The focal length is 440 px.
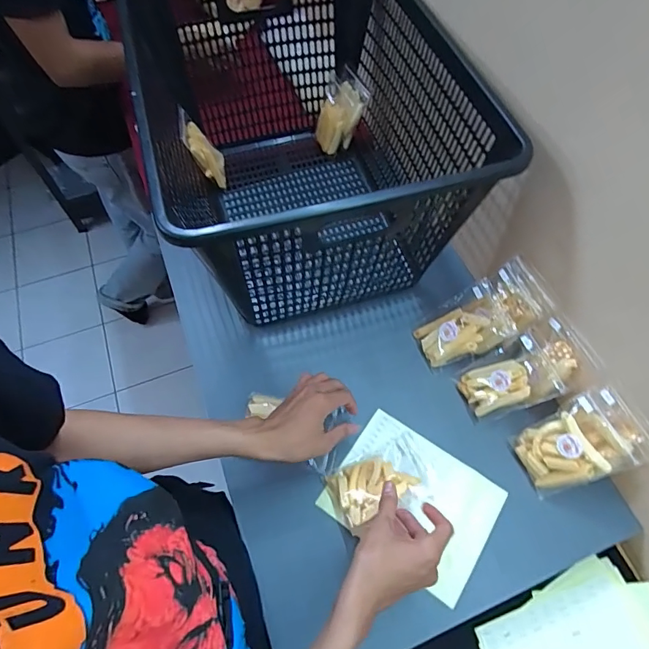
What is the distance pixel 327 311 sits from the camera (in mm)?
747

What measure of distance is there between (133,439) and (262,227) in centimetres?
27.1

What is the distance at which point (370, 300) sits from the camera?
0.759m

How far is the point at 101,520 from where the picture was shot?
330mm

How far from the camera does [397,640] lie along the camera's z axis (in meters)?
0.528

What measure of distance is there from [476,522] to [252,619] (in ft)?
1.016

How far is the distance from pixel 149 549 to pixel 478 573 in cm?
42.5

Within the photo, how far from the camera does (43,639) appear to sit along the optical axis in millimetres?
220

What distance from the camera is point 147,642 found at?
0.298 meters

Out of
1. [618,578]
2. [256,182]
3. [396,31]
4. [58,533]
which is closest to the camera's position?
[58,533]

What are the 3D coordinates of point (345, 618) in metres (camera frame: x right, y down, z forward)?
(0.021, 0.288, 0.437)

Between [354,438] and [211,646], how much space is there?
329 millimetres

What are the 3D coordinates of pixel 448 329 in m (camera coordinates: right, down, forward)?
(0.188, 0.008, 0.676)

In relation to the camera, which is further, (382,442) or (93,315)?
(93,315)

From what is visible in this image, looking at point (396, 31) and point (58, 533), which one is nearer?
point (58, 533)

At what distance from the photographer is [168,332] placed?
177.8 cm

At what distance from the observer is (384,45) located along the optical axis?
798 millimetres

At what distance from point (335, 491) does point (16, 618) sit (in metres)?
0.419

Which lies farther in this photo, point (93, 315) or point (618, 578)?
point (93, 315)

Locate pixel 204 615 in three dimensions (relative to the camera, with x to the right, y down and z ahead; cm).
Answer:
(-9.3, 22.6, 34.6)

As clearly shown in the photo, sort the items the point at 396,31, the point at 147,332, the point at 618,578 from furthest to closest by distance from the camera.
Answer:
the point at 147,332, the point at 396,31, the point at 618,578

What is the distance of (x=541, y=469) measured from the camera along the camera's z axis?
0.598 m

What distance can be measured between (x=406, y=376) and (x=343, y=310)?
151mm
